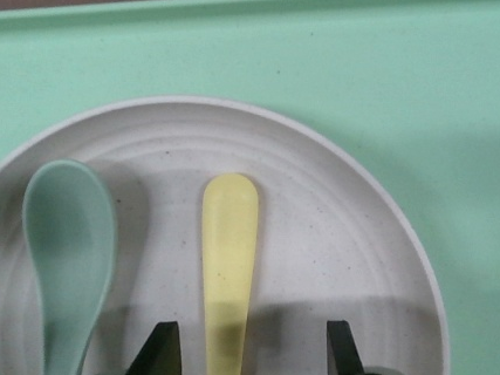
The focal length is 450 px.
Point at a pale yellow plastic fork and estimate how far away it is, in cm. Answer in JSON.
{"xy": [231, 198], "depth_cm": 17.9}
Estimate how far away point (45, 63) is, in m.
0.189
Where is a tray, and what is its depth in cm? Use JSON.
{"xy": [494, 100], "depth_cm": 18.6}
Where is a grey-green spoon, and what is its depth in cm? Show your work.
Location: (67, 208)
Opposite edges: (39, 285), (112, 276)
Span in the image = √((112 - 39)² + (285 - 276)²) = 74 px
True span ≈ 2.9 cm
Distance from the camera = focal length × true span / span in the image = 450 × 2.9 / 74 = 17.6 cm
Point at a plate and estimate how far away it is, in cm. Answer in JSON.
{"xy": [341, 254], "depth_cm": 18.5}
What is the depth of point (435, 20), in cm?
18.5
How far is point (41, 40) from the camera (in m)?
0.189
